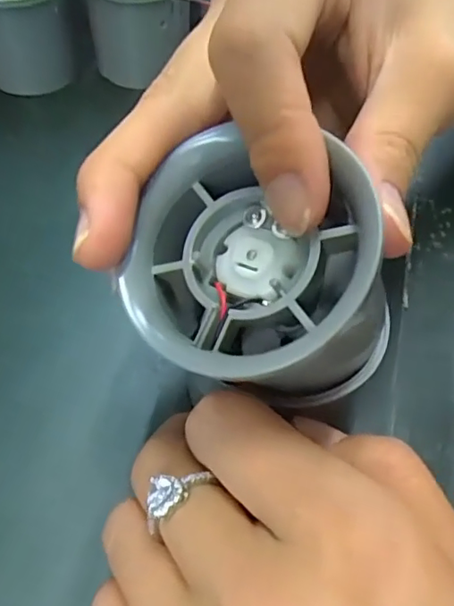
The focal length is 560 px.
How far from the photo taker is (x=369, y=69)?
13.5cm

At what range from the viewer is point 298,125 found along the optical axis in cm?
10.6

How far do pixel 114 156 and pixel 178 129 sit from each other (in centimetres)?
1.7

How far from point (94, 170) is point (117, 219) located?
0.037 feet

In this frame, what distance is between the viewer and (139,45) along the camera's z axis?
0.265m

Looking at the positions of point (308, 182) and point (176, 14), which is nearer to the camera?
point (308, 182)

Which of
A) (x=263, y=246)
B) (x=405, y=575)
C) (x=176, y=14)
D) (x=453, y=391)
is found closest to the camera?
(x=405, y=575)

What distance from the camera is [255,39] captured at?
104 mm

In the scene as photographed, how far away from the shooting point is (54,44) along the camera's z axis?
258 millimetres

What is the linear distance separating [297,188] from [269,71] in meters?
0.023

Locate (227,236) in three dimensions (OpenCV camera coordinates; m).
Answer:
(0.000, -0.016, 0.129)

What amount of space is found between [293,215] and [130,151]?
0.122 feet

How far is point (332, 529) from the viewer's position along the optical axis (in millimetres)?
100

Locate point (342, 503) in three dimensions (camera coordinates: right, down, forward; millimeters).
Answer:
(21, 36, 104)

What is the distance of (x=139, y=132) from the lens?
0.387ft

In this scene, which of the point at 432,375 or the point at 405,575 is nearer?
the point at 405,575

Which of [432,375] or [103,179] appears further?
[432,375]

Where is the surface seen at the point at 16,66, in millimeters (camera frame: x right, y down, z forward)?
(-103, -116, 265)

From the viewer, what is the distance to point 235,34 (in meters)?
0.104

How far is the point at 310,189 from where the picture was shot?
0.108m

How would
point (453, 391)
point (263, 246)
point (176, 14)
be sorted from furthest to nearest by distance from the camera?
point (176, 14)
point (453, 391)
point (263, 246)

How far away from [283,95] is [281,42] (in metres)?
0.011
